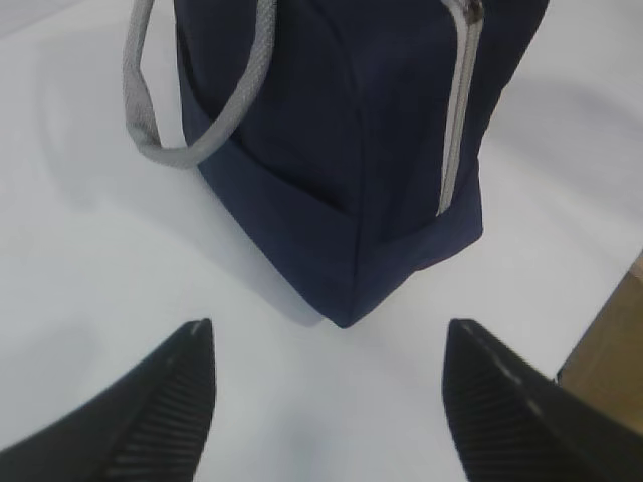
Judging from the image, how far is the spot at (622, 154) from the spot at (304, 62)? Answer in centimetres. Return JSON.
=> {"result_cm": 40.1}
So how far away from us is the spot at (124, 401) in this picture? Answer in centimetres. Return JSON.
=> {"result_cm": 8.2}
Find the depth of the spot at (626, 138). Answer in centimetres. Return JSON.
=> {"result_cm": 49.4}
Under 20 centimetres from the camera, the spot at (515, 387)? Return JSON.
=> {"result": true}
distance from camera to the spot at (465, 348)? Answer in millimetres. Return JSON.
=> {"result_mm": 103}
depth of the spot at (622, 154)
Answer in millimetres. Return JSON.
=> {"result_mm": 483}
